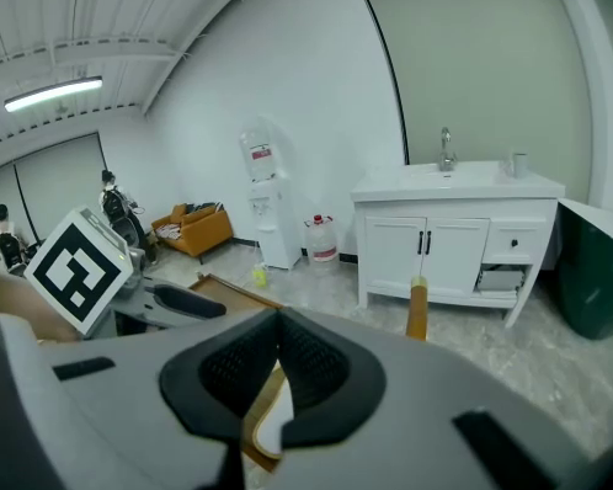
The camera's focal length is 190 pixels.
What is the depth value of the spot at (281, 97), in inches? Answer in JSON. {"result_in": 48.9}
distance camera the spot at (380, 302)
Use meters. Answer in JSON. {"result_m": 1.277}
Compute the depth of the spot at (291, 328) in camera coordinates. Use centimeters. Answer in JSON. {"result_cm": 10.1}
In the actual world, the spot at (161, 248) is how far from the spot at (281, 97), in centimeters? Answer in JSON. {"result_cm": 330.6}
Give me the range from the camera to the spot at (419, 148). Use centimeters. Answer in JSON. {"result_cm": 111.1}
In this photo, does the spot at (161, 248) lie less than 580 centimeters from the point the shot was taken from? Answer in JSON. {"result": true}
